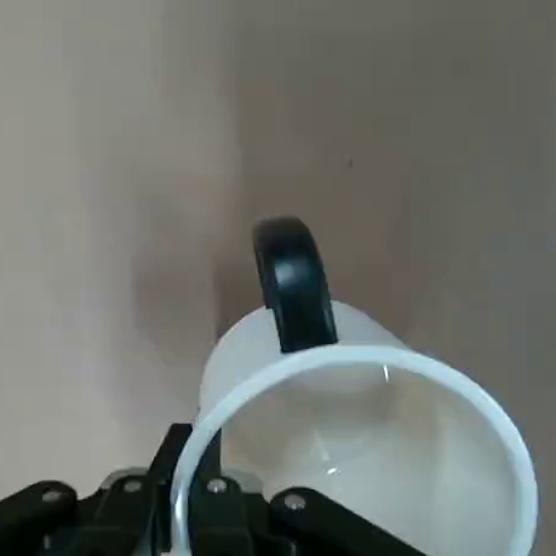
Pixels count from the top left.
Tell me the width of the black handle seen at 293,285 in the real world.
roughly 0.016 meters
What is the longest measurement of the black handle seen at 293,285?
roughly 0.035 meters
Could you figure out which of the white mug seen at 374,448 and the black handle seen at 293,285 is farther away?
the white mug
